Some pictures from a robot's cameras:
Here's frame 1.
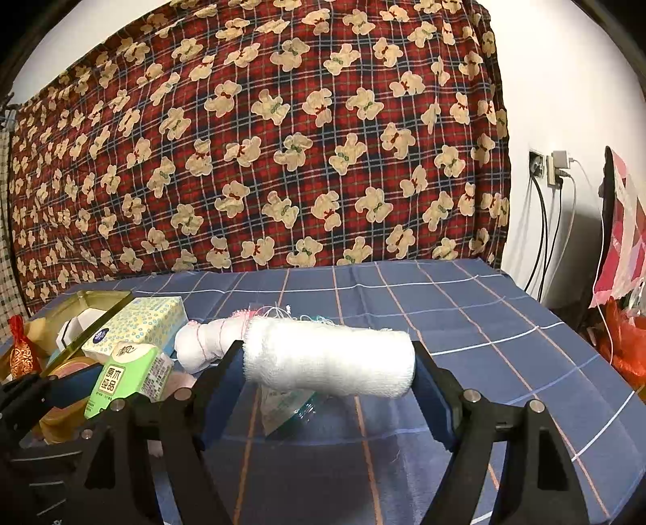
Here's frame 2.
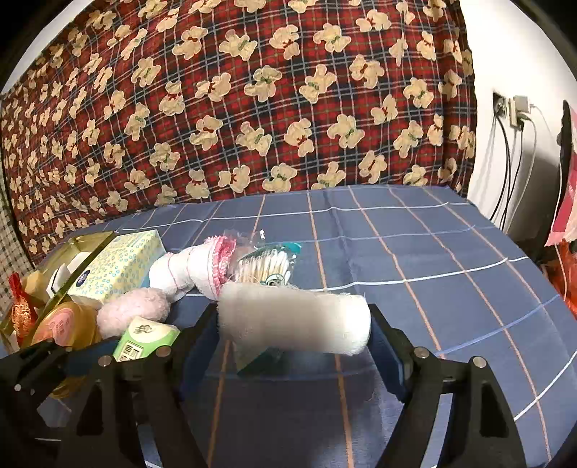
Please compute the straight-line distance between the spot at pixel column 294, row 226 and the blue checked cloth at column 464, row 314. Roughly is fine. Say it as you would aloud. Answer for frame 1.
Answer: Three hundred fifty-two millimetres.
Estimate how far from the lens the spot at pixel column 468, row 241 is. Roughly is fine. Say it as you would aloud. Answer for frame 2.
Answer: Two hundred fifty-three millimetres.
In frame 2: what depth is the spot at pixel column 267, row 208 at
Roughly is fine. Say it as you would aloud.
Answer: Three hundred ninety-six millimetres.
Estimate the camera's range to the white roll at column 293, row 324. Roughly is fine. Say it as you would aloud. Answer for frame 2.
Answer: Ninety-seven millimetres.
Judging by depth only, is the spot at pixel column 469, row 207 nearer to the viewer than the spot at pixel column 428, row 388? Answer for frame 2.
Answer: No.
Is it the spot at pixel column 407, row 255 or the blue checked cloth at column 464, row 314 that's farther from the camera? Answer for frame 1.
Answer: The spot at pixel column 407, row 255.
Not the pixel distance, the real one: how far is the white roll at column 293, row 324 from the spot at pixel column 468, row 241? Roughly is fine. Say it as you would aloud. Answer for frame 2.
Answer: Three hundred nine millimetres.
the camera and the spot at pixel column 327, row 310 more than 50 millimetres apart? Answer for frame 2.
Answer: Yes.
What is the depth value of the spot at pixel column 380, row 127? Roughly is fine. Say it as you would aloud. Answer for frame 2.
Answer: Three hundred eighty-one millimetres.
